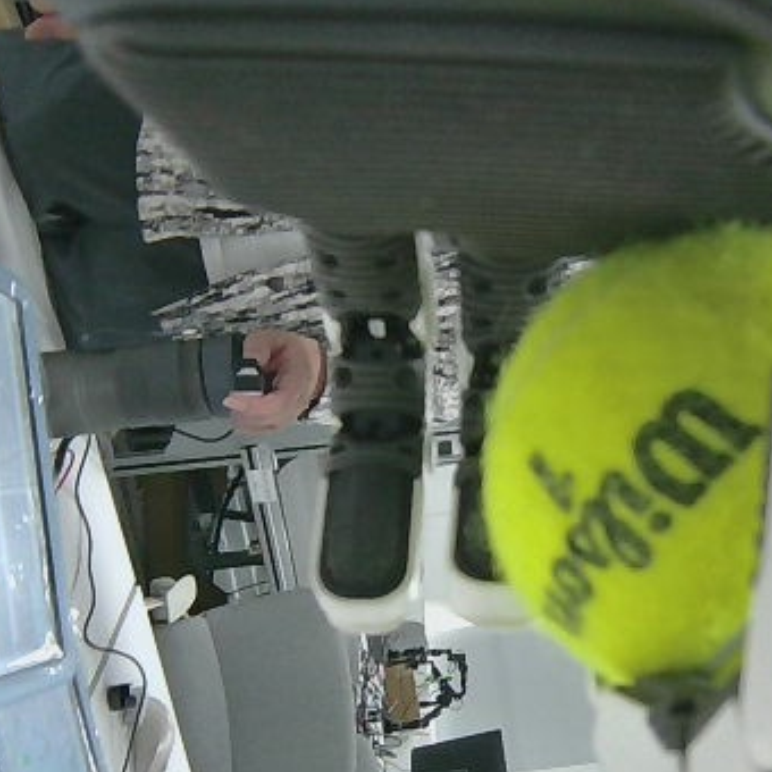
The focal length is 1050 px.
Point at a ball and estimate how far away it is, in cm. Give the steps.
Location: (630, 432)
Edges: (605, 679), (645, 244)
Span in pixels = √((645 − 605)² + (679 − 244)²) = 437 px
Actual span ≈ 4.5 cm
Distance = focal length × actual span / span in pixels = 1050 × 4.5 / 437 = 10.8 cm
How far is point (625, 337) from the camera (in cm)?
10.3
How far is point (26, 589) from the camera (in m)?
0.71
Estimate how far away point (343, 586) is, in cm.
17.3
